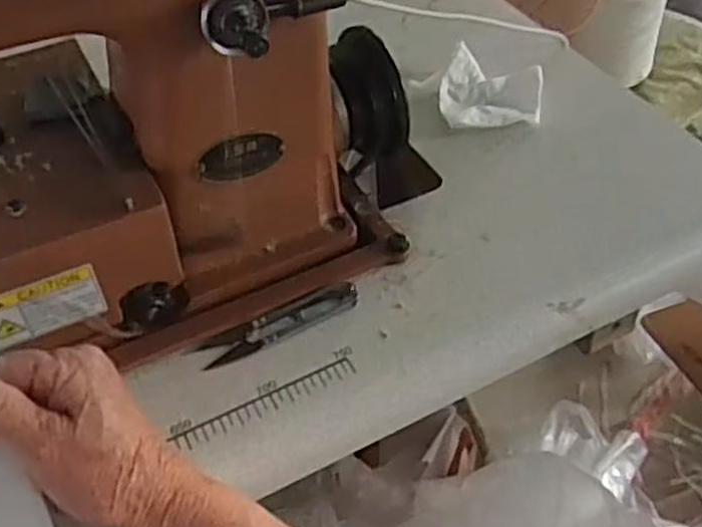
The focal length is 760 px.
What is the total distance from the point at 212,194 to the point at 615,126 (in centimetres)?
33.1

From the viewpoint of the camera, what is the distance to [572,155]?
581 mm

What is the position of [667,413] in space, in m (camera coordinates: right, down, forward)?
(0.514, 0.243, 1.227)

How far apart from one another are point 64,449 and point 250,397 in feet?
0.385

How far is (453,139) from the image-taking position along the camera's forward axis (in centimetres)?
59.6

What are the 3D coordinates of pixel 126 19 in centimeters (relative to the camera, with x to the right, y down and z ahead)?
(-10.8, -11.7, 36.5)

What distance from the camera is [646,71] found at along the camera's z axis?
1.134m

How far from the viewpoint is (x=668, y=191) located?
54.5 centimetres

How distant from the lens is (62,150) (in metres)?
0.436

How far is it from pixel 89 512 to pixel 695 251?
0.418 meters

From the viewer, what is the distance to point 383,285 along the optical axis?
0.492 meters

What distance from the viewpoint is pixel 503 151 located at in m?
0.585

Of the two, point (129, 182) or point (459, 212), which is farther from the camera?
point (459, 212)

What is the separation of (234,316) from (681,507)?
2.868 ft

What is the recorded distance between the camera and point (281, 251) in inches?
19.42

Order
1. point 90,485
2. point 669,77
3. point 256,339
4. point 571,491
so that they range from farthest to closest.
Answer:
1. point 669,77
2. point 571,491
3. point 256,339
4. point 90,485

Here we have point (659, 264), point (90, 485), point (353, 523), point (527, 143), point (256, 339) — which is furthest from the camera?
point (353, 523)

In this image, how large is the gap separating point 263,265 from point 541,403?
83.5cm

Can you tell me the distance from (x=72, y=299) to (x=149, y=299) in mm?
47

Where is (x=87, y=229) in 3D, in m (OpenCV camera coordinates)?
(-0.137, -0.018, 0.399)

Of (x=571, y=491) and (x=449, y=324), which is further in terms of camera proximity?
(x=571, y=491)

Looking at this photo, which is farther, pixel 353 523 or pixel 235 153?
pixel 353 523

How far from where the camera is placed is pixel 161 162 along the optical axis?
42.5 cm
